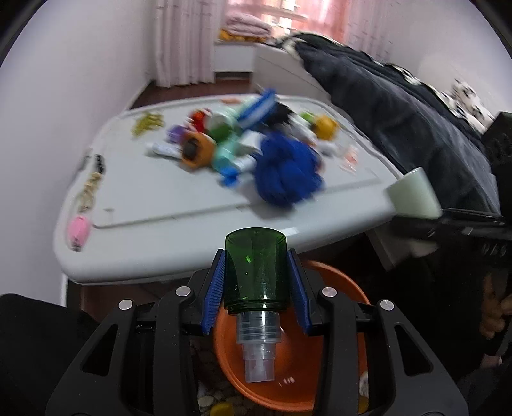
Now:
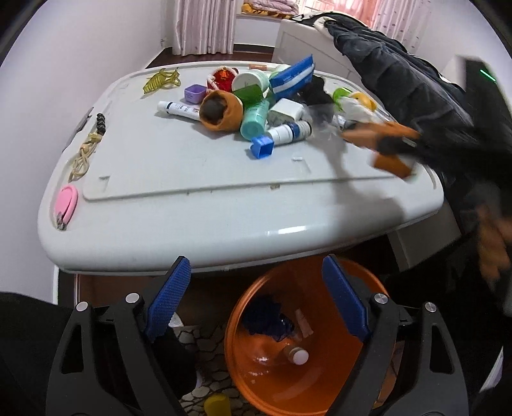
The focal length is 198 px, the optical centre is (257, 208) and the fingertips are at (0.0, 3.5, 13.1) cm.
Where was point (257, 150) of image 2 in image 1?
[225, 179]
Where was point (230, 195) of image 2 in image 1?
[206, 217]
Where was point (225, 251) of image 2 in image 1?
[204, 259]
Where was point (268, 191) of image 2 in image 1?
[237, 211]
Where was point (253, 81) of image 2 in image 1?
[222, 120]
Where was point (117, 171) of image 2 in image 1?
[119, 204]
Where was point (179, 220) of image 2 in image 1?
[169, 238]
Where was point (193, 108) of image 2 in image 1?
[175, 148]
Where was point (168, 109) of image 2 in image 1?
[155, 151]
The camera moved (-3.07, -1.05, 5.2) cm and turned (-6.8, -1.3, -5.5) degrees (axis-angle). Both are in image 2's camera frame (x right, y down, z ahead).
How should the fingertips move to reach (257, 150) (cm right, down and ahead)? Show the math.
Same point in image 1: (225, 179)
Lens distortion: small
Corrected for the turn = (225, 179) rotated by (6.8, 1.3, 5.5) degrees = (233, 152)
Disparity in x = 233 - 257 = -24 px
Pixels from centre = 233 - 257 = -24 px
Depth = (focal length * move right - pixels from centre * move ahead) / disparity = (198 * (-3.07) - (-24) * 5.2) / (-24) = (-607.86 - (-124.8)) / (-24) = -483.06 / (-24) = 20.1 cm
Right of the camera: about 0.0 cm
Down from the camera: about -6.1 cm
Offset = (right, down, depth) - fingertips = (0.0, -6.1, 20.1) - (0.0, 3.5, 13.1) = (0.0, -9.6, 7.0) cm
Is that point where the fingertips would close? no
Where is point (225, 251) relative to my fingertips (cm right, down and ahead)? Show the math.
Same point in image 1: (204, 259)
Lens distortion: too large to triangulate
Depth: about 15.5 cm
Right of the camera: about -2.6 cm
Down from the camera: about 3.5 cm
Offset = (right, down, depth) - fingertips = (-2.6, 3.5, 15.5) - (0.0, 3.5, 13.1) = (-2.6, 0.0, 2.4) cm
Is that point where the fingertips would close? no
